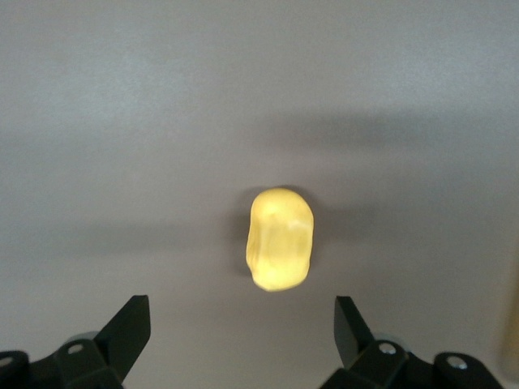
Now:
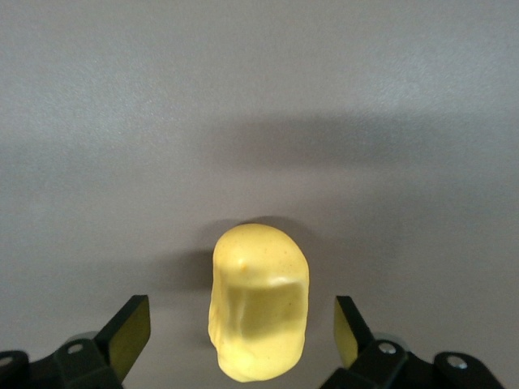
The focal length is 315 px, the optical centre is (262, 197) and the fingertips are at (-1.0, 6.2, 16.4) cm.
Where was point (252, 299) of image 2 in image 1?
[276, 234]
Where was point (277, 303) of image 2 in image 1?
[293, 237]
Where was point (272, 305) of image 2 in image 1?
[289, 238]
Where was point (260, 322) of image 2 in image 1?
[281, 249]
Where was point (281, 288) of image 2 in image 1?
[295, 229]
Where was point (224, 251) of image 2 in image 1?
[259, 204]
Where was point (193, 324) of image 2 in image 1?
[233, 259]
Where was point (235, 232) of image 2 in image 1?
[267, 192]
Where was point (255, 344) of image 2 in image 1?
[278, 263]
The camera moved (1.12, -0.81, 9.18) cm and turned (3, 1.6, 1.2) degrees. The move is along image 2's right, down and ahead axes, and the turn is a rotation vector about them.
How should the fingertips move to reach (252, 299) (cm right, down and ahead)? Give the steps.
In image 1: (276, 234)
Lens distortion: small
Without the rotation = (276, 234) rotated by (-3, -1.6, -1.2) degrees = (268, 251)
Disparity in y = 251 − 299 = -48 px
Pixels from centre = 251 − 197 = 54 px
Depth = (focal length × move down − pixels from centre × move ahead) ÷ disparity = (315 × (-0.81) − 54 × 9.18) ÷ (-48) = (-255.15 − 495.72) ÷ (-48) = -750.87 ÷ (-48) = 15.6 cm
Right of the camera = (x − centre x) × depth ÷ focal length = (252 − 262) × 15.6 ÷ 315 = -0.5 cm
Down from the camera = (y − centre y) × depth ÷ focal length = (299 − 197) × 15.6 ÷ 315 = 5.1 cm
From the fingertips = (right, down, depth) − fingertips = (-0.5, 5.1, 15.6) − (-1.0, 6.2, 16.4) = (0.5, -1.1, -0.8) cm
If I closed now, would that point be between the fingertips? maybe
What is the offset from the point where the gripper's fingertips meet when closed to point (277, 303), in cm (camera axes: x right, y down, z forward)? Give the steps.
In image 1: (293, 237)
Lens distortion: small
Without the rotation = (293, 237) rotated by (-3, -1.6, -1.2) degrees = (285, 253)
Disparity in y = 253 − 303 = -50 px
Pixels from centre = 253 − 197 = 56 px
Depth = (focal length × move down − pixels from centre × move ahead) ÷ disparity = (315 × (-0.81) − 56 × 9.18) ÷ (-50) = (-255.15 − 514.08) ÷ (-50) = -769.23 ÷ (-50) = 15.4 cm
Right of the camera = (x − centre x) × depth ÷ focal length = (277 − 262) × 15.4 ÷ 315 = 0.7 cm
Down from the camera = (y − centre y) × depth ÷ focal length = (303 − 197) × 15.4 ÷ 315 = 5.2 cm
From the fingertips = (right, down, depth) − fingertips = (0.7, 5.2, 15.4) − (-1.0, 6.2, 16.4) = (1.7, -1.0, -1.0) cm
If I closed now, would that point be between the fingertips? maybe
